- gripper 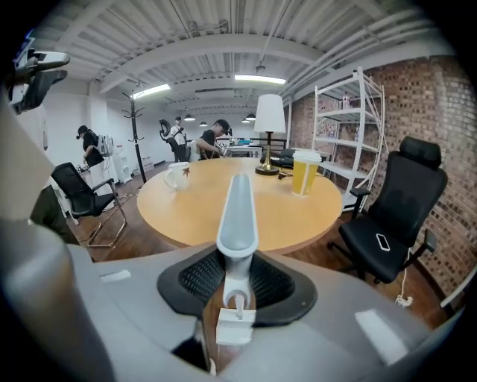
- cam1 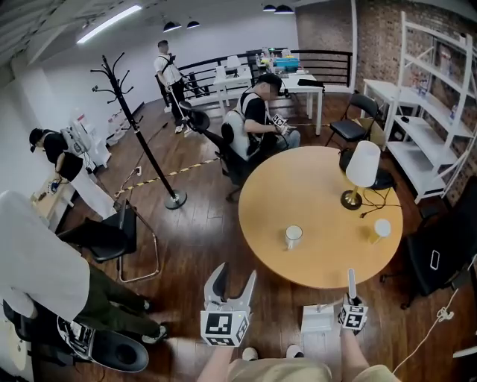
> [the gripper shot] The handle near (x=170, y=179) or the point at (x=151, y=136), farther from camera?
Of the handle near (x=170, y=179) and the point at (x=151, y=136), the camera is farther from the point at (x=151, y=136).
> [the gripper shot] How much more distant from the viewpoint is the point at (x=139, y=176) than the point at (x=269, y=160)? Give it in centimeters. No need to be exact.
The front-to-back separation from the point at (x=269, y=160) back to the point at (x=139, y=176) is 233 centimetres.
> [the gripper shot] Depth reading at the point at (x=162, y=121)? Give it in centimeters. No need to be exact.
Relative to the camera, the point at (x=162, y=121) sits at a depth of 87 centimetres.
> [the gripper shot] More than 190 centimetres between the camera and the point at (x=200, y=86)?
Yep.
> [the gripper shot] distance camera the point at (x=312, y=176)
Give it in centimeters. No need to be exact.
Looking through the camera, the point at (x=312, y=176) is about 31 centimetres away.
